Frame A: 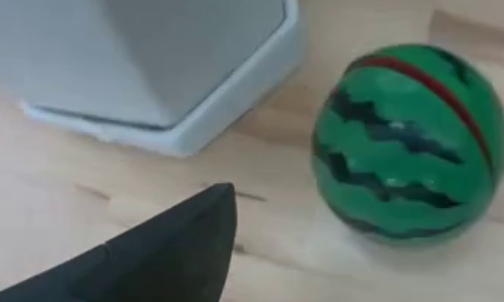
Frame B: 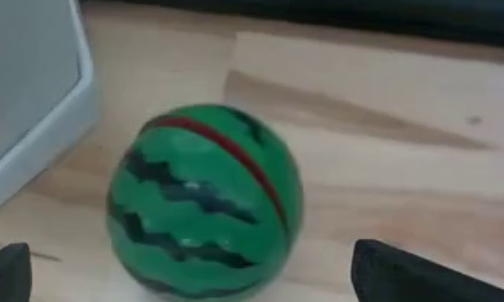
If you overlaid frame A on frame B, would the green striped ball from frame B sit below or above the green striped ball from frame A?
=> below
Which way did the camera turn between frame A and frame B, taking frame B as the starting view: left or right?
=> left
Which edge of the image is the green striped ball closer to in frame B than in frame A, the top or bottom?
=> bottom
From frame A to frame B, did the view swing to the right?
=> yes
